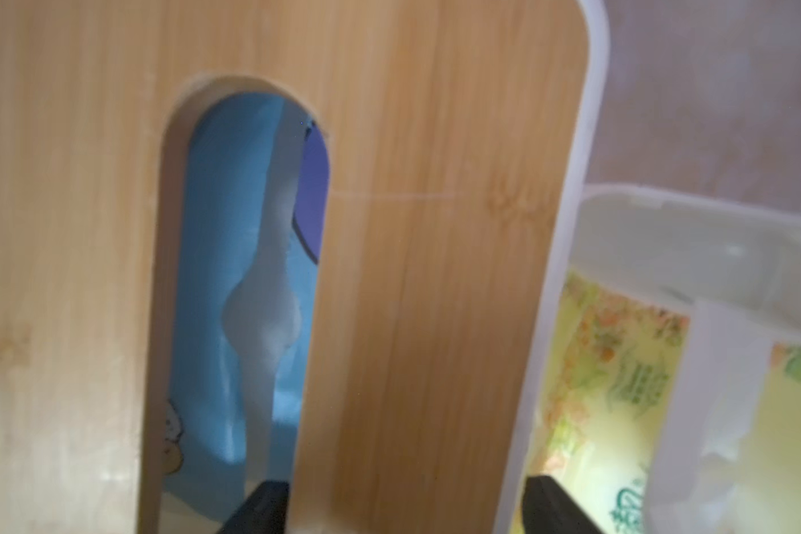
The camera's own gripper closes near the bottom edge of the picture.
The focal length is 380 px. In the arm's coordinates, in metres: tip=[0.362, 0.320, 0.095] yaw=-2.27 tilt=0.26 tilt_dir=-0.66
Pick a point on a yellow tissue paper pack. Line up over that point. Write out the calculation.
Yellow tissue paper pack: at (617, 342)
Where the gripper would land: (404, 509)
Gap right in the image: about 0.065 m
Gap up in the image: about 0.031 m
Image right, in the arm's axes = (cos(yaw), sin(yaw)) = (cos(-2.27), sin(-2.27)) = (-0.644, -0.765)
Image up, in the arm's axes = (-sin(yaw), cos(yaw)) = (0.765, -0.644)
Move = gap right * image right + gap up * image up = 0.065 * (-0.644, -0.765) + 0.031 * (0.765, -0.644) = (-0.018, -0.070) m
Goal = tip + move = (0.362, 0.320) + (-0.018, -0.070) = (0.344, 0.250) m
Distance to move = sqrt((-0.018)^2 + (-0.070)^2) = 0.072 m
Lined up before the move (within 0.02 m)? 0.072 >= 0.02, so no
